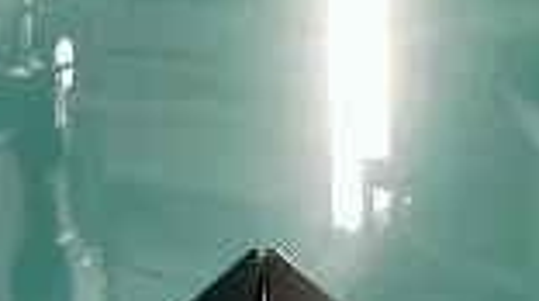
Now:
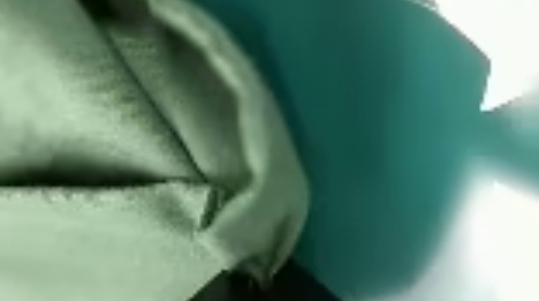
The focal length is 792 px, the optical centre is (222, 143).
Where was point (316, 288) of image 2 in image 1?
on the gripper
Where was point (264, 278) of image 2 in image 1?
on the gripper
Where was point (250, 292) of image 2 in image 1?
on the gripper
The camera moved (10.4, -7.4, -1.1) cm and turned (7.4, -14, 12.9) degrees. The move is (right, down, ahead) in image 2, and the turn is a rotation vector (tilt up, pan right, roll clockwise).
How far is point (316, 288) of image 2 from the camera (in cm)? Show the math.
Same point in image 1: it moves with the camera, so can't triangulate
Estimated depth ≈ 14.3 cm
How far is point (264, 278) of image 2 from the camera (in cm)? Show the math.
Same point in image 1: it moves with the camera, so can't triangulate
Estimated depth ≈ 14.9 cm
